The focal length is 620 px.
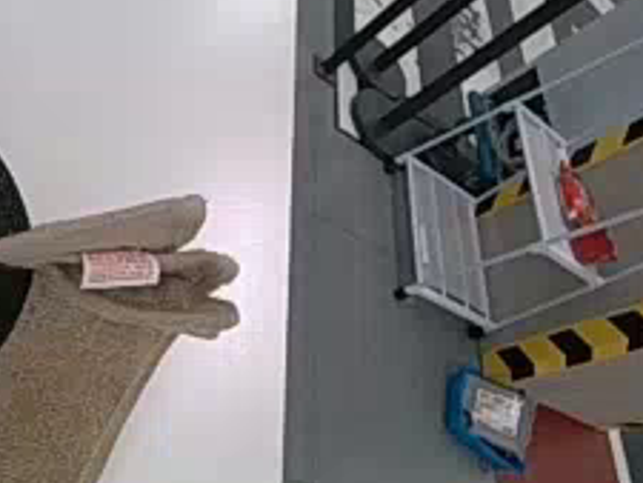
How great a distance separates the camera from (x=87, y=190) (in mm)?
407

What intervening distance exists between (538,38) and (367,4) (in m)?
1.846

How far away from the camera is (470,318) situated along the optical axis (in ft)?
7.027

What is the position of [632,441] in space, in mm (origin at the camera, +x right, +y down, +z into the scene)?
(1328, 867, 2859)

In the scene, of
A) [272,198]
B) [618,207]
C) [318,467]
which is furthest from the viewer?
[618,207]

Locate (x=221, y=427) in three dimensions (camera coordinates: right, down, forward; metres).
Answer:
(-0.067, 0.124, 0.406)

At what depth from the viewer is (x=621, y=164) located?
6.998 feet

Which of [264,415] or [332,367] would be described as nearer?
[264,415]

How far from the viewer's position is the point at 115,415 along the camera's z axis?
328 mm

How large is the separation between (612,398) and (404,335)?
0.848 m

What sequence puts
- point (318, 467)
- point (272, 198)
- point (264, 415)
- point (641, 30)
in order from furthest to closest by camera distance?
1. point (641, 30)
2. point (318, 467)
3. point (272, 198)
4. point (264, 415)

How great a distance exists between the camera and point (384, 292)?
1999 mm

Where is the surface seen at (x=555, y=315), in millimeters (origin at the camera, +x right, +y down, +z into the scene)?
(727, 236, 2067)

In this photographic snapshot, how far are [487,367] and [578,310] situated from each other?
0.360 m

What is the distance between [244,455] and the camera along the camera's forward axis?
1.343 feet

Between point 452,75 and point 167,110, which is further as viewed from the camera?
point 452,75

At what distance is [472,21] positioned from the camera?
139.20 inches

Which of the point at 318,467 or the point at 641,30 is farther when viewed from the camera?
the point at 641,30

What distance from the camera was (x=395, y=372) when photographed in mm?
1876

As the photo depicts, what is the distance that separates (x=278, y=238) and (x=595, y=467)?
2429mm

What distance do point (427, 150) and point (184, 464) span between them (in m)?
2.185

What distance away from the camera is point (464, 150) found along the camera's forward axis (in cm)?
272.3

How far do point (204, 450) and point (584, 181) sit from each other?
6.766 ft
